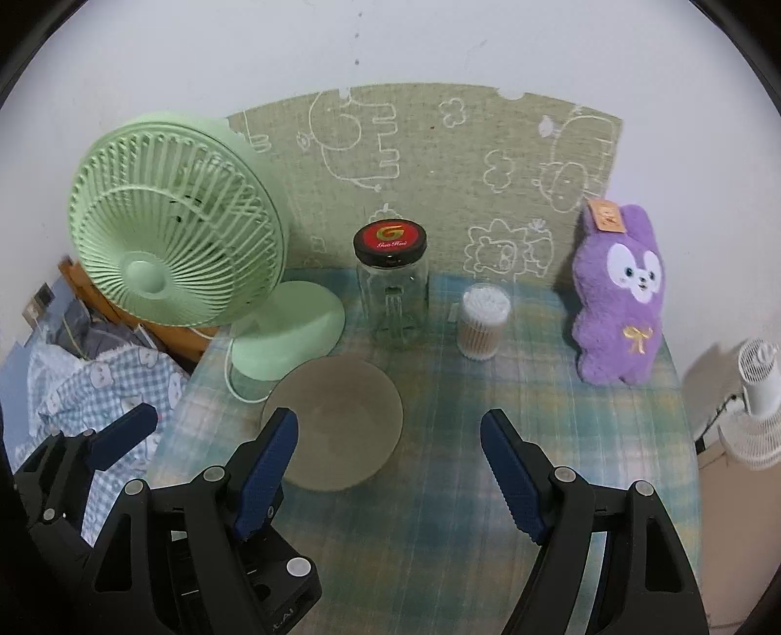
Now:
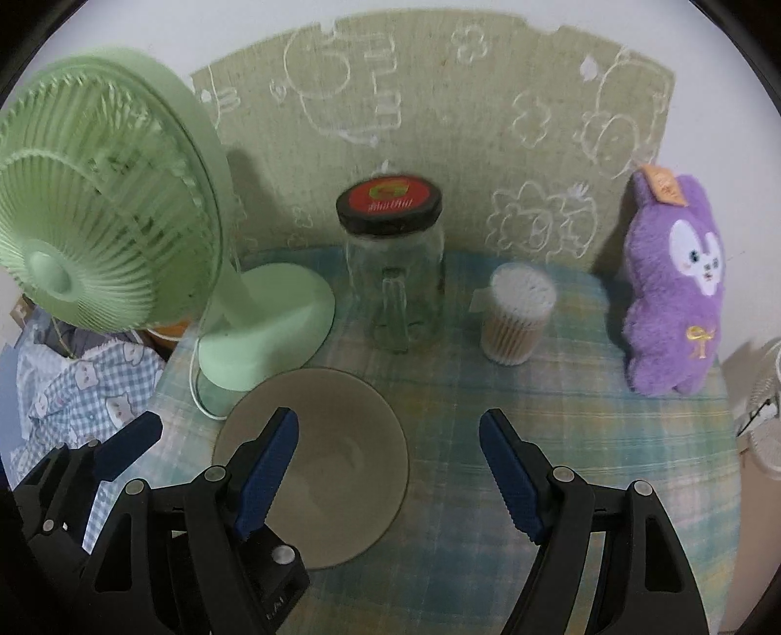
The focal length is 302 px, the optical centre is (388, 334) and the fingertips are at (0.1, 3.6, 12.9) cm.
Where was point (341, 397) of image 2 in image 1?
[357, 375]
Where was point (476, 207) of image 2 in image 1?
[455, 240]
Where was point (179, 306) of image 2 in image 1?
[236, 310]
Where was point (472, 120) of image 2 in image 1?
[453, 172]
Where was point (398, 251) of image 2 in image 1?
[396, 276]
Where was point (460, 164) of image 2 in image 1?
[443, 207]
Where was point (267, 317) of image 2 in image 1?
[292, 323]
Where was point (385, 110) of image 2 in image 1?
[387, 163]
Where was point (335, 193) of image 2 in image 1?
[349, 229]
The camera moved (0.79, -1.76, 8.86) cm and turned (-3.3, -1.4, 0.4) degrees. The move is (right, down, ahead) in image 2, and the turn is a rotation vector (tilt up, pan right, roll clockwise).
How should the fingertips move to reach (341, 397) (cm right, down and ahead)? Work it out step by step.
Same point in image 1: (357, 375)
Lens distortion: small
Corrected for the turn = (357, 375) rotated by (3.3, 1.4, -0.4) degrees = (365, 358)
Parallax in y = 358 − 397 = -39 px
Pixels from centre = 358 − 334 = 24 px
Depth = (focal length × move down − pixels from centre × move ahead) / parallax = (302 × (-1.76) − 24 × 8.86) / (-39) = (-531.52 − 212.64) / (-39) = -744.16 / (-39) = 19.1 cm
Right of the camera = (x − centre x) × depth / focal length = (341 − 388) × 19.1 / 302 = -3.0 cm
Down from the camera = (y − centre y) × depth / focal length = (397 − 334) × 19.1 / 302 = 4.0 cm
Offset = (right, down, depth) − fingertips = (-3.0, 4.0, 19.1) − (0.1, 3.6, 12.9) = (-3.1, 0.4, 6.2) cm
Between the fingers? no
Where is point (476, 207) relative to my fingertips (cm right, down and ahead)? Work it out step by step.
Same point in image 1: (455, 240)
Lens distortion: too large to triangulate
Depth by eye ≈ 28.2 cm
Right of the camera ≈ 9.0 cm
Down from the camera ≈ -13.1 cm
Offset = (right, down, depth) − fingertips = (9.0, -13.1, 28.2) − (0.1, 3.6, 12.9) = (8.9, -16.7, 15.3) cm
Between the fingers? no
